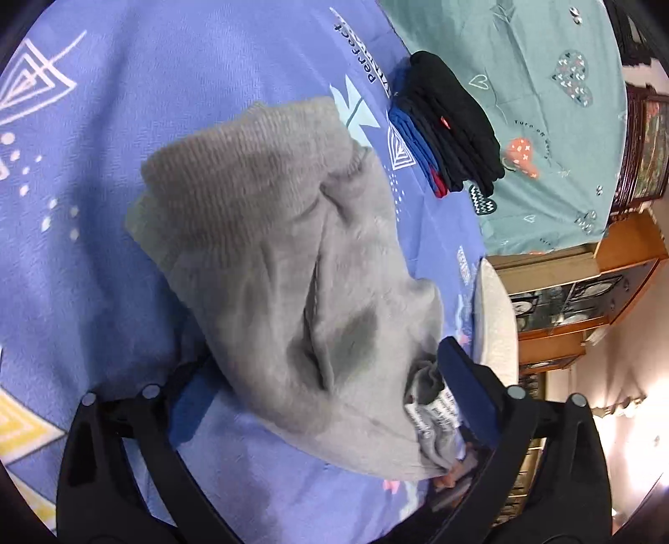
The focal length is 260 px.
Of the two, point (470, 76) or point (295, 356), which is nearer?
point (295, 356)

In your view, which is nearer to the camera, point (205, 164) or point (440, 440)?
point (205, 164)

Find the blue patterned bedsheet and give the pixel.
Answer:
(167, 63)

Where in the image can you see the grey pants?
[293,268]

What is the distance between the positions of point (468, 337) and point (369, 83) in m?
0.735

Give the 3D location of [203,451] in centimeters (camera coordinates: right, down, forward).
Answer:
(-5.8, 8.1, 8.1)

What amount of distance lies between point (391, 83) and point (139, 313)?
44.1cm

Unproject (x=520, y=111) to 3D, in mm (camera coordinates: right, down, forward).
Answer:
(458, -380, 423)

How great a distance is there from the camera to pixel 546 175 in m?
0.541

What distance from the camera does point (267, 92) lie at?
15.4 cm

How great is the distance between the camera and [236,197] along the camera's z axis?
70 mm

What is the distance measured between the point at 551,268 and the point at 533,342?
1264 mm

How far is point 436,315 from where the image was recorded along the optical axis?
11.21 inches

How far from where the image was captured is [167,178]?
61 mm

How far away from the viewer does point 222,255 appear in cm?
7.4

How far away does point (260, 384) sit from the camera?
0.084 meters

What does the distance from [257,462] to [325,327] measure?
0.270ft

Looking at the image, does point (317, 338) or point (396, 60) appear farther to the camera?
point (396, 60)

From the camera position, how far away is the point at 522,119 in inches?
17.25
